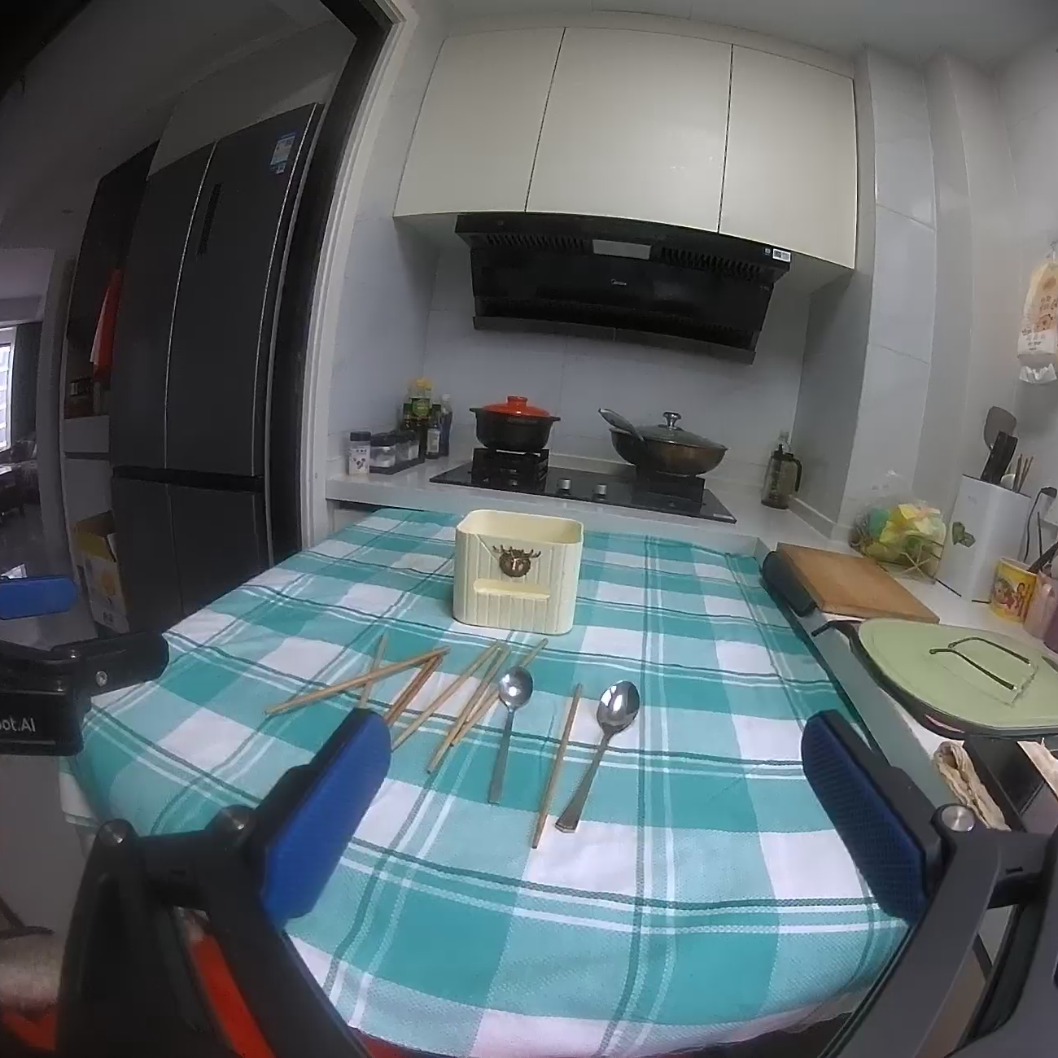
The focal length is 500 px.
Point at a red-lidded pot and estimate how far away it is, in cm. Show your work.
Position in the image: (513, 424)
Edges: (476, 424), (553, 424)
Span in the image = 553 - 476 = 77 px
True span: about 20.7 cm
Distance = focal length * true span / span in the image = 500 * 20.7 / 77 = 134.4 cm
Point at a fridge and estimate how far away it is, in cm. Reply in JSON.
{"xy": [193, 395], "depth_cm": 98.5}
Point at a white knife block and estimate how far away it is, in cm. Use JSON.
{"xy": [989, 512], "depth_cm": 76.5}
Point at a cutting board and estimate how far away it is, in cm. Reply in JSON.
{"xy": [848, 585], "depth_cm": 73.6}
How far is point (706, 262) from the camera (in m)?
1.153
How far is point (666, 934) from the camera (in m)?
0.252
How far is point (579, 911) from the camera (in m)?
0.265
